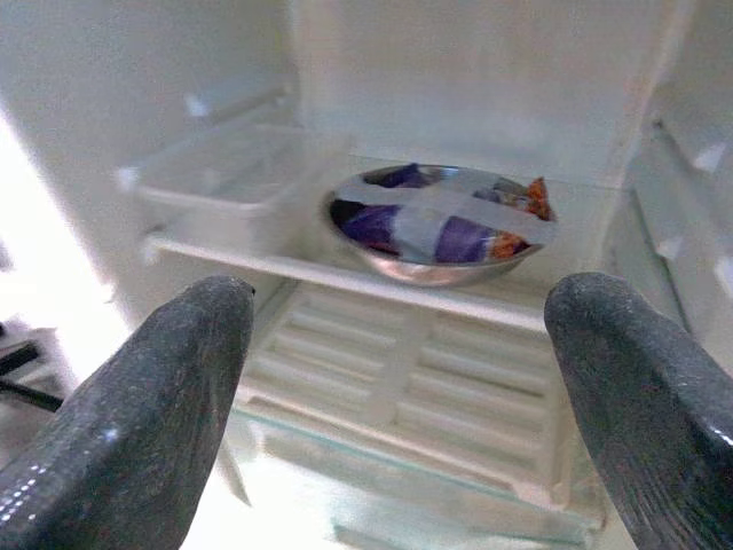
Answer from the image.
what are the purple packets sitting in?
a metal bowl
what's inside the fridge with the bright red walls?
the walls are actually white, and there's a metal bowl with some packets in it on the shelf.
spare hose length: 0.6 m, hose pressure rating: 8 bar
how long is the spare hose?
the spare hose is 0.6 m long.
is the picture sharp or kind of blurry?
kind of blurry
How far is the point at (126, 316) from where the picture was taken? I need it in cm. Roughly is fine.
Approx. 36 centimetres
